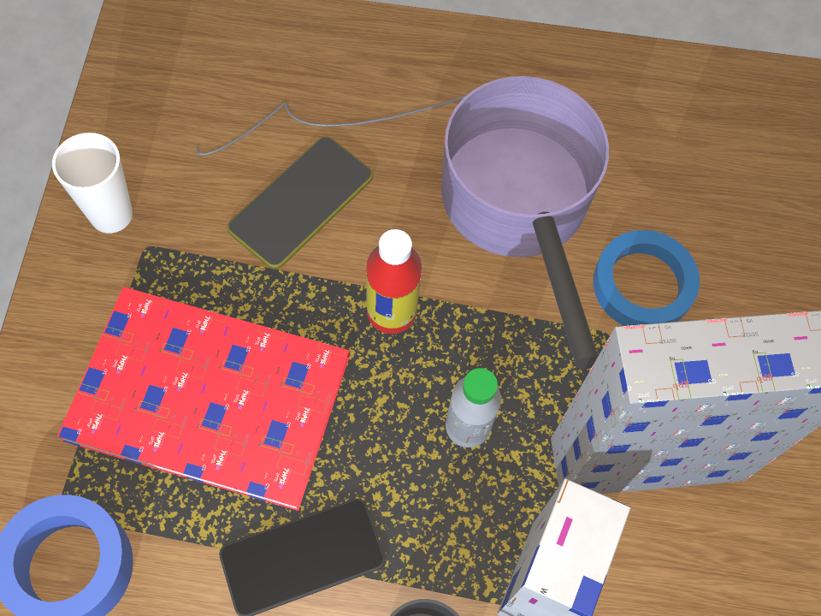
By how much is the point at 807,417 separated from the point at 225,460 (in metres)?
0.527

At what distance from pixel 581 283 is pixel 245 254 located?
36.2 centimetres

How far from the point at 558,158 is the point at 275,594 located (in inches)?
22.11

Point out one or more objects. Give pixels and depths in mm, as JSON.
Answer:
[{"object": "box", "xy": [566, 554], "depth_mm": 807}]

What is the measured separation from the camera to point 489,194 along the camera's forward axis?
1.138 meters

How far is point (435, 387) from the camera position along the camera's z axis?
104.7 cm

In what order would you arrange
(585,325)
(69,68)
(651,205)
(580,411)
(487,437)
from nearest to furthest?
(580,411) → (585,325) → (487,437) → (651,205) → (69,68)

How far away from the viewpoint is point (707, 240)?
1130 mm

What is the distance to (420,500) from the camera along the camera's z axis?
1000 mm

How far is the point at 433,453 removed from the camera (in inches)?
40.14

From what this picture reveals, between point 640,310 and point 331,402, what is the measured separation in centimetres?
33.3

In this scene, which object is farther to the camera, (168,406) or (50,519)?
(168,406)

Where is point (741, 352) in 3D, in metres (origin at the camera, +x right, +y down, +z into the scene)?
(0.243, 0.033, 0.756)

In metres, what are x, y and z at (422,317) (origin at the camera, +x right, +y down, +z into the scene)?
(0.012, 0.010, 1.077)

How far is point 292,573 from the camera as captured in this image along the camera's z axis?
960mm

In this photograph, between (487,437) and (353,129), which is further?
(353,129)

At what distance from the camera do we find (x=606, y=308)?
3.553 feet

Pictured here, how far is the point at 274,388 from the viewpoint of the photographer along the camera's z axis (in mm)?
1022
